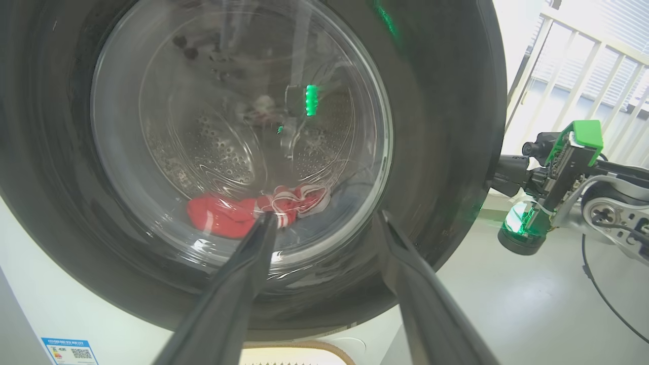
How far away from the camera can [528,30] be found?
0.879 ft

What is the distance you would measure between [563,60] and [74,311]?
7.254 feet

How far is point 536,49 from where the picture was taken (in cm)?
130.1

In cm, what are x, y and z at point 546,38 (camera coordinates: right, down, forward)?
(121.4, -87.5, 128.4)

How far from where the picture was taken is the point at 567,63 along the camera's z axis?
1347mm

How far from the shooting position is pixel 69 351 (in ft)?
1.188

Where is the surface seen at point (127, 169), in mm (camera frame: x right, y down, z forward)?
(-238, -33, 287)

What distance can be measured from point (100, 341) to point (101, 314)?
0.220ft

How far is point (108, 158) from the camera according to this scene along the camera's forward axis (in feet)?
0.876

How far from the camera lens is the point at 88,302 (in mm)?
327

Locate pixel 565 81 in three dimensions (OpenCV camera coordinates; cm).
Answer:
(143.2, -69.0, 139.9)

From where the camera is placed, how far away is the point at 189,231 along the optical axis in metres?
0.332

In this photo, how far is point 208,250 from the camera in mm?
338

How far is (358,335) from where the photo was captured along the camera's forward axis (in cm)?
46.2

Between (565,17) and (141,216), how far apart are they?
1.975 metres
